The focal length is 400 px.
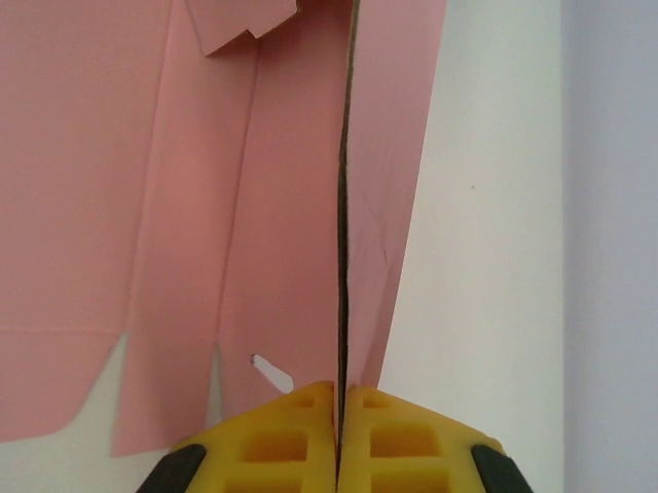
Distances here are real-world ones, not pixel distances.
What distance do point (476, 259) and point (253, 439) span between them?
0.837 ft

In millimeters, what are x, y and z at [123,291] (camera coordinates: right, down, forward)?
(-77, 17, 149)

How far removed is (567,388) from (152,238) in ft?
1.439

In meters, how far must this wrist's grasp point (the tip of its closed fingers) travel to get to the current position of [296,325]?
0.067

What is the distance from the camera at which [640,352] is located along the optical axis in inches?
16.60

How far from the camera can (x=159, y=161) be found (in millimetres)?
154

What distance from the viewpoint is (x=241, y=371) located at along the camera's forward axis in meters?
0.173

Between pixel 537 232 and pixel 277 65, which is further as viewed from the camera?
pixel 537 232

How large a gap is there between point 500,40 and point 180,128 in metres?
0.256

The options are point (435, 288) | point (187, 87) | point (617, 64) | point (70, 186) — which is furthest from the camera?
point (617, 64)

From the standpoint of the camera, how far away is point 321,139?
0.157 meters

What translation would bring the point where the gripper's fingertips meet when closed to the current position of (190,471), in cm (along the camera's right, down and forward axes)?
(-2.1, -0.3, -3.7)

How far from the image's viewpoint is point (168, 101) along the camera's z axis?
154 mm

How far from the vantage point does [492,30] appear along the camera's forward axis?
290mm

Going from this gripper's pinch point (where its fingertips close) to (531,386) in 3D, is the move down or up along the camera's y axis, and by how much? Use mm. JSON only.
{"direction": "down", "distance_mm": 92}

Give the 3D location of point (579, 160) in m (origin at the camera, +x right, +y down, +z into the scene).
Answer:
(0.253, -0.087, 0.405)

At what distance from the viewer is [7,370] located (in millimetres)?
127

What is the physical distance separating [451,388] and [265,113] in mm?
223

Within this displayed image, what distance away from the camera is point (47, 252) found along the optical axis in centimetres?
13.3

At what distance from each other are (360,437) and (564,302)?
1.336 ft

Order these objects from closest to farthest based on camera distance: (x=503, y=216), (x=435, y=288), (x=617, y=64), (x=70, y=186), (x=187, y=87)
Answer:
(x=70, y=186)
(x=187, y=87)
(x=435, y=288)
(x=503, y=216)
(x=617, y=64)

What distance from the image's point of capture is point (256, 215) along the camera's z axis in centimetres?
17.2

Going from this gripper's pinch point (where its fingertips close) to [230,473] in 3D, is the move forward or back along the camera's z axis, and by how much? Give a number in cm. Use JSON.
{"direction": "back", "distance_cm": 3.6}

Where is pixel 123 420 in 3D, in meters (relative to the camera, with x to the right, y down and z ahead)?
(-0.079, 0.066, 0.151)

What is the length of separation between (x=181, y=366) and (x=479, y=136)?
244mm

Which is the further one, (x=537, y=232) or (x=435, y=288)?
(x=537, y=232)

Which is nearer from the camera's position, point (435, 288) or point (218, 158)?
point (218, 158)
